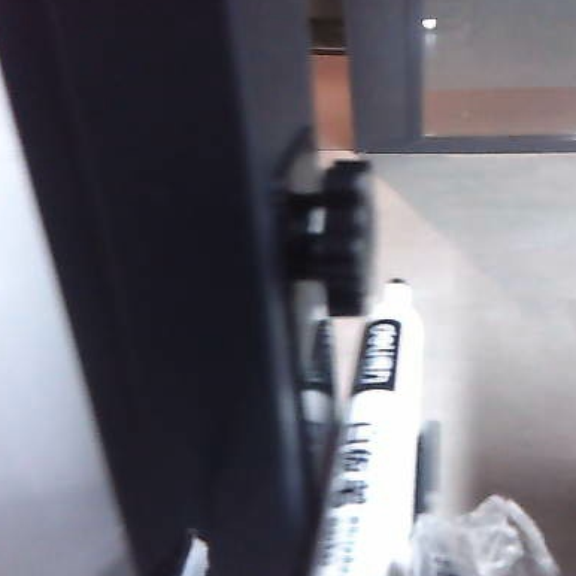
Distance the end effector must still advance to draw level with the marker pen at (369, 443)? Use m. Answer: Still 0.02m.
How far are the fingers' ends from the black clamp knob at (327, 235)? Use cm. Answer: Around 4cm, I'd say.
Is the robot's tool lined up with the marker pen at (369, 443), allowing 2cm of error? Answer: yep
